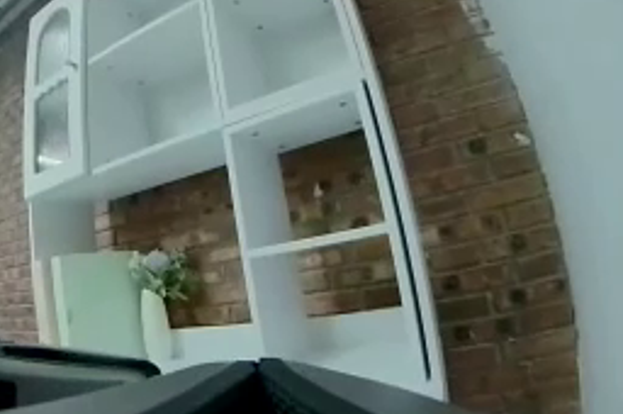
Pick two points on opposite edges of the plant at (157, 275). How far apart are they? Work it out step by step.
Real span ≈ 17.0 cm
Edge pixels: (135, 275), (195, 275)
Apparent span = 195 - 135 = 60 px
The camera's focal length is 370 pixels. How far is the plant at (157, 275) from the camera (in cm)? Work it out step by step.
Distance from the camera = focal length * real span / apparent span = 370 * 17.0 / 60 = 104.8 cm
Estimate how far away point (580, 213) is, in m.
0.56
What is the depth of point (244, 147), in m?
0.75
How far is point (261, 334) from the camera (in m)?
0.64
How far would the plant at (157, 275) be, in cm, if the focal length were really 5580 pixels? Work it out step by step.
Distance from the camera = focal length * real span / apparent span = 5580 * 17.0 / 60 = 1581.0 cm
